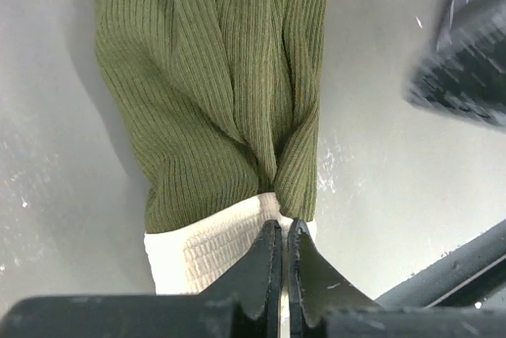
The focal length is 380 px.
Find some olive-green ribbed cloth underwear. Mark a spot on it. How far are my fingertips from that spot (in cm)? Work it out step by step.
Where the fingertips would meet: pixel (285, 230), depth ≈ 14.9 cm
Olive-green ribbed cloth underwear: pixel (209, 30), depth ≈ 12.8 cm
Ahead = object depth - fingertip depth = 12.8 - 14.9 = -2.1 cm
Right of the fingertips ≈ -2.6 cm
Down from the fingertips ≈ -7.0 cm
Straight-line distance = √(ahead² + right² + down²) = √((-2.1)² + (-2.6)² + (-7.0)²) = 7.8 cm
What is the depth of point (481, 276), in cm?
23.7
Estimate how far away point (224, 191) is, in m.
0.135
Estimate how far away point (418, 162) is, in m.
0.194
